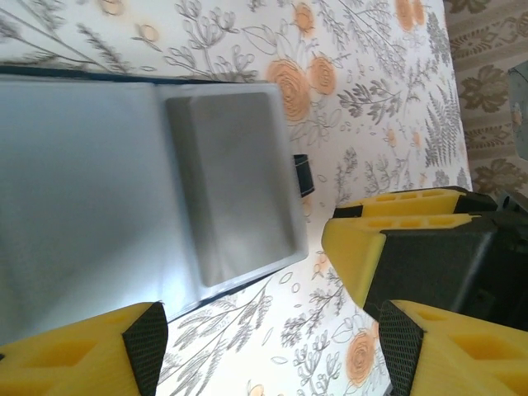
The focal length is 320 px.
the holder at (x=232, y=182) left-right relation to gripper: Left.
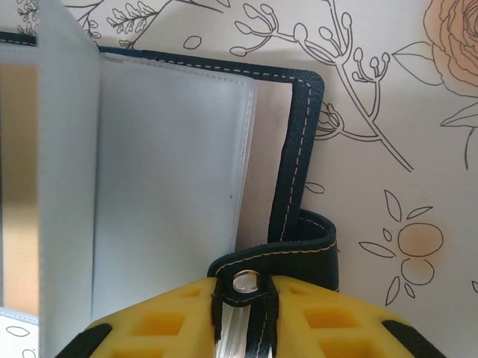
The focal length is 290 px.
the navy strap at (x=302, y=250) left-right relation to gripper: Right.
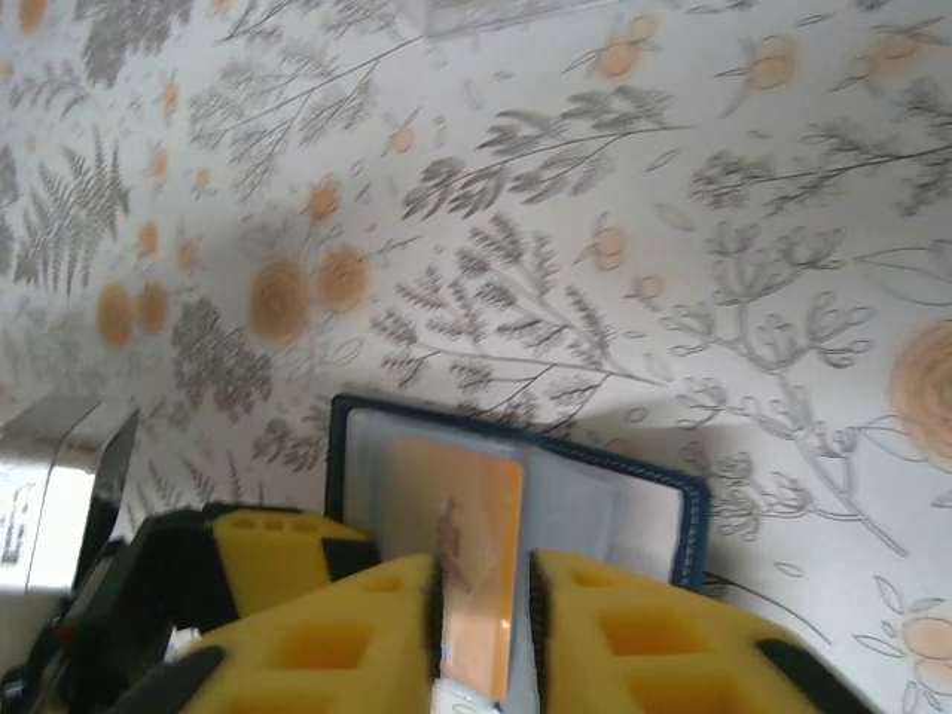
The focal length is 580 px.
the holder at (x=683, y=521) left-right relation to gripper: Right.
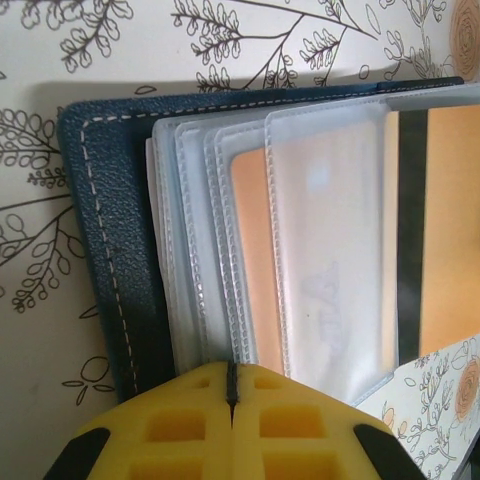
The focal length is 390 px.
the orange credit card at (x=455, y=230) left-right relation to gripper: Right.
